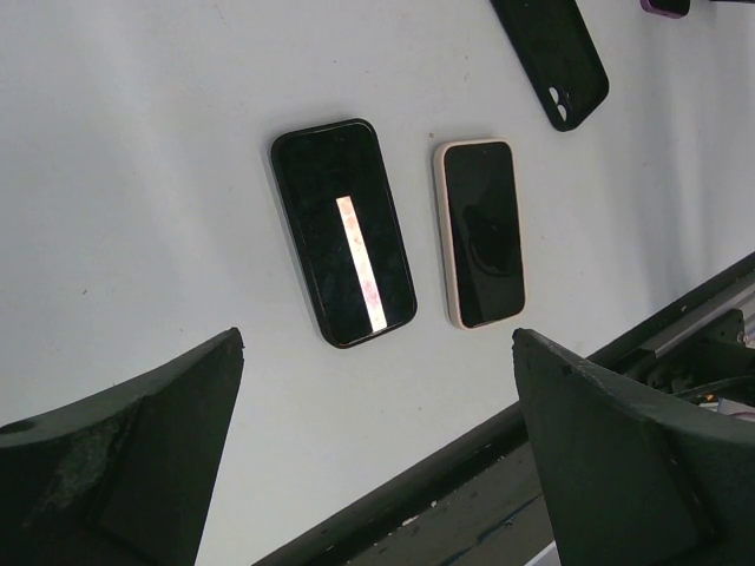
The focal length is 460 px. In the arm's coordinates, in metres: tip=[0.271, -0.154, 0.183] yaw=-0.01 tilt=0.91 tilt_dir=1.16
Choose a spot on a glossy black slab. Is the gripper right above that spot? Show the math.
Glossy black slab: pixel (342, 230)
Spot straight below the gripper: (259, 299)
Offset right in the image ≈ 0.055 m
Offset up in the image ≈ 0.046 m
Image right, in the arm's axes = (cos(yaw), sin(yaw)) = (cos(-0.01), sin(-0.01)) = (1.000, -0.010)
Image up, in the arm's axes = (-sin(yaw), cos(yaw)) = (0.010, 1.000)
Move = offset right × image right + offset up × image up = 0.055 × (1.000, -0.010) + 0.046 × (0.010, 1.000) = (0.055, 0.045) m
New position = tip + move = (0.271, -0.154) + (0.055, 0.045) = (0.326, -0.109) m
Distance to move = √(0.055² + 0.045²) = 0.071 m
Lined up (within 0.02 m)? 0.071 ≥ 0.02, so no
